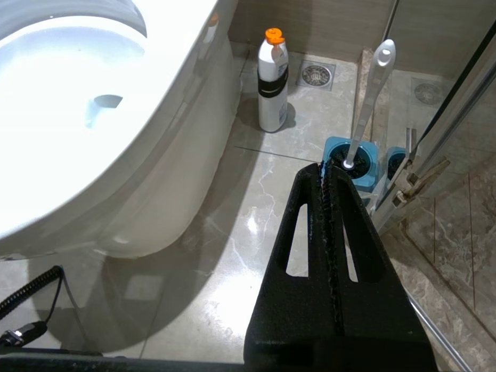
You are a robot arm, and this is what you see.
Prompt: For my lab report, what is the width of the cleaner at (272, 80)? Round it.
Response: 6 centimetres wide.

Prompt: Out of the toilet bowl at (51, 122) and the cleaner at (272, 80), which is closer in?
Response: I'd say the toilet bowl.

